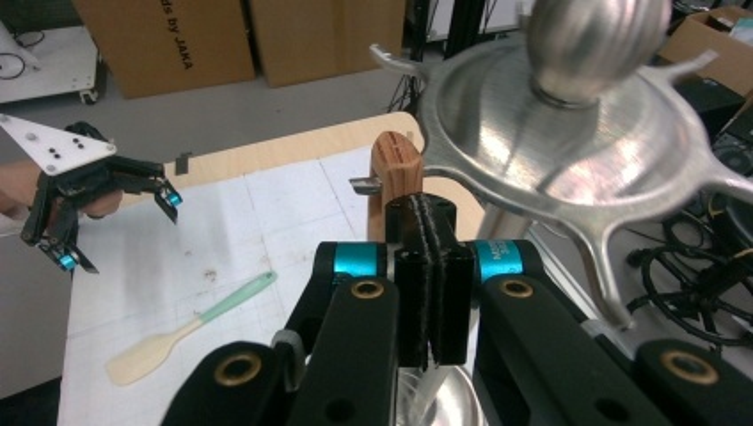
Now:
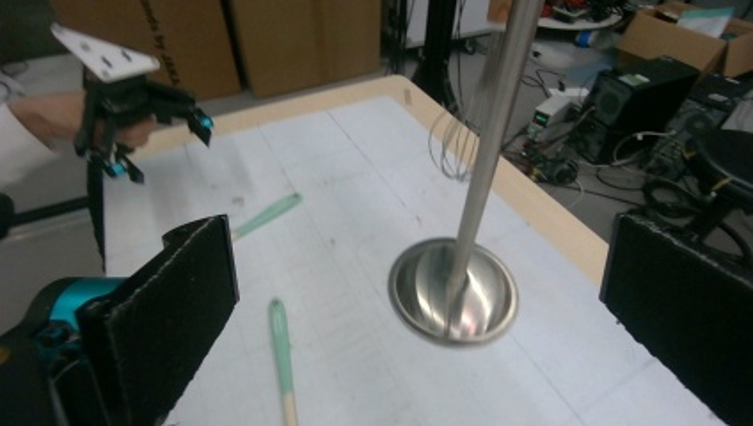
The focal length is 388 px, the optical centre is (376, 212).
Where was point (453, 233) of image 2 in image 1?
hidden
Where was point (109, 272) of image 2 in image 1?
[67, 355]
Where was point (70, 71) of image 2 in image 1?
[84, 47]
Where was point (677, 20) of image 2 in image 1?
[731, 29]
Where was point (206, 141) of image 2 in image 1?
[173, 218]
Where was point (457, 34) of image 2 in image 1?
[484, 29]
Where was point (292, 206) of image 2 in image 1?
[263, 289]
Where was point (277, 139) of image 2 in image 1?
[262, 194]
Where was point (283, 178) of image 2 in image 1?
[260, 248]
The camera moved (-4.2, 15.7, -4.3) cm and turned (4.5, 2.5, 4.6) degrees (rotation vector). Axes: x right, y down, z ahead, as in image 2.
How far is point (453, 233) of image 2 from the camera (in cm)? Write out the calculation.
Same point in image 1: hidden, so can't triangulate
Depth ≈ 50.4 cm
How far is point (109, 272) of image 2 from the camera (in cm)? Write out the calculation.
Same point in image 1: (67, 355)
Lens distortion: small
With the camera's turn undone = (67, 355) rotated by (-4.5, -2.5, -4.6) degrees = (41, 424)
Parallax in y = 424 - 272 = 152 px
Pixels from centre = 424 - 212 = 212 px
Depth = (focal length × move down - pixels from centre × move ahead) / parallax = (388 × 15.7 - 212 × (-4.3)) / 152 = (6091.6 - (-911.6)) / 152 = 7003.2 / 152 = 46.1 cm
